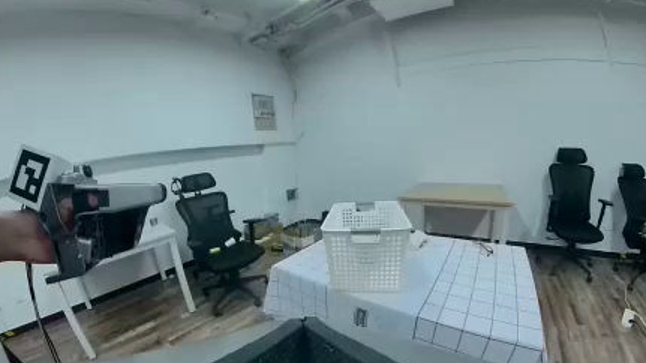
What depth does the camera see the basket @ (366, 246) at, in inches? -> 24.4 inches from the camera.
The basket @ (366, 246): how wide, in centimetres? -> 24.1 centimetres
